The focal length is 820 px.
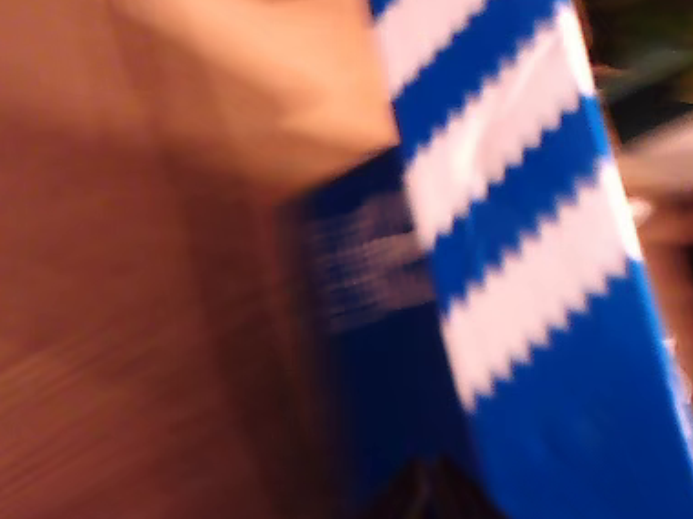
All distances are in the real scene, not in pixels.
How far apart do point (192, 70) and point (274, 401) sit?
144mm

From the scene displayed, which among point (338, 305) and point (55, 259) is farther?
point (338, 305)

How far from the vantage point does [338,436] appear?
34.9cm

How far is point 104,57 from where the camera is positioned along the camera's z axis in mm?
325

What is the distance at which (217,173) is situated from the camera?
0.351m

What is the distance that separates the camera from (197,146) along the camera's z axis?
0.348 meters

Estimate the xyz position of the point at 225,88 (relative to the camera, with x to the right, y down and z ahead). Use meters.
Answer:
(-0.053, -0.075, 0.373)

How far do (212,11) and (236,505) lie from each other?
217 millimetres

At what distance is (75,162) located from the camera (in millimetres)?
299

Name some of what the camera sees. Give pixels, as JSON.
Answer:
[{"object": "white-striped blue lid", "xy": [533, 219]}]

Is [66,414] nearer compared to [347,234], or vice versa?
[66,414]

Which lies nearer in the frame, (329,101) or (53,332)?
(53,332)

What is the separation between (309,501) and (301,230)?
0.123 metres

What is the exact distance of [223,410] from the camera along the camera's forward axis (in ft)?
1.018

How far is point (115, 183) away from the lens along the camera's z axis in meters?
0.309

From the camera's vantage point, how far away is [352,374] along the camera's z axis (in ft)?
1.120

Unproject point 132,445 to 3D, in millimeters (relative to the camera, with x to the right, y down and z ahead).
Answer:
(-71, 62, 277)

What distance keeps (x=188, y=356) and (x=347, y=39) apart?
0.230 m
